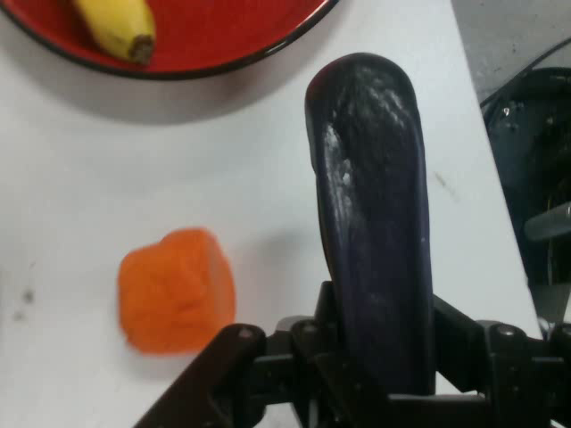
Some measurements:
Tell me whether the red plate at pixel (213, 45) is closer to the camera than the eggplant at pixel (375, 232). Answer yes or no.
No

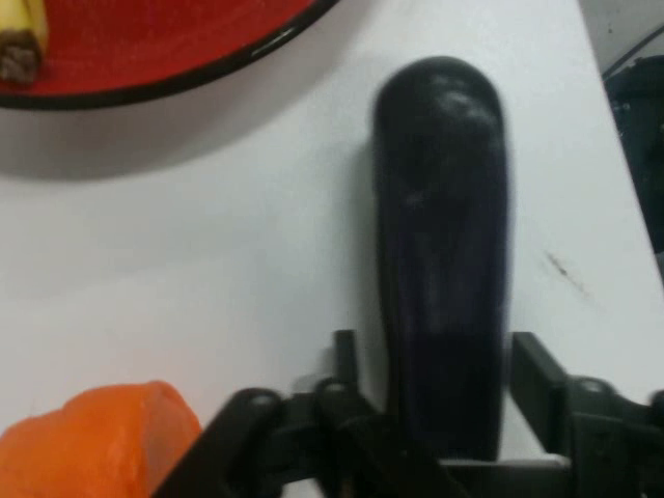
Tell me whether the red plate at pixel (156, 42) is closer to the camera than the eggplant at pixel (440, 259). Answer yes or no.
No

